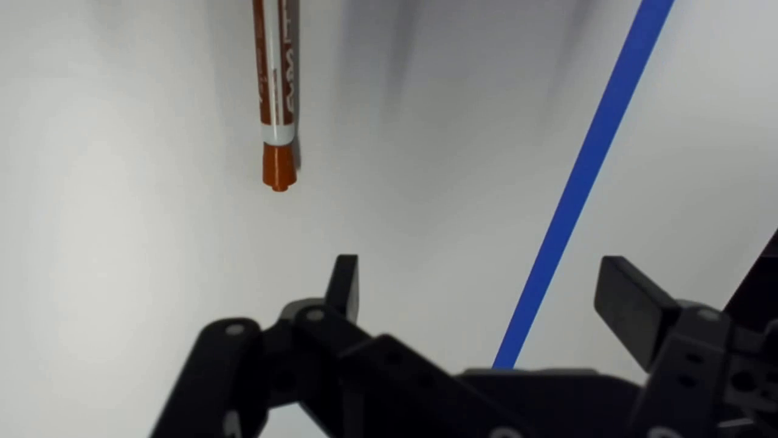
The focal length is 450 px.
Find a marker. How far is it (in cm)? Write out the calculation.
Position in the image: (274, 163)
Edges: (260, 96), (294, 94)
Size in pixels = sqrt((294 - 260)^2 + (96 - 94)^2) = 34 px
Physical size: about 1.7 cm
Depth = focal length * physical size / size in pixels = 450 * 1.7 / 34 = 22.5 cm
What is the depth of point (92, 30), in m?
0.20
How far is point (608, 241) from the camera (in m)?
0.36
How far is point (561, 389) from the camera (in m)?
0.09
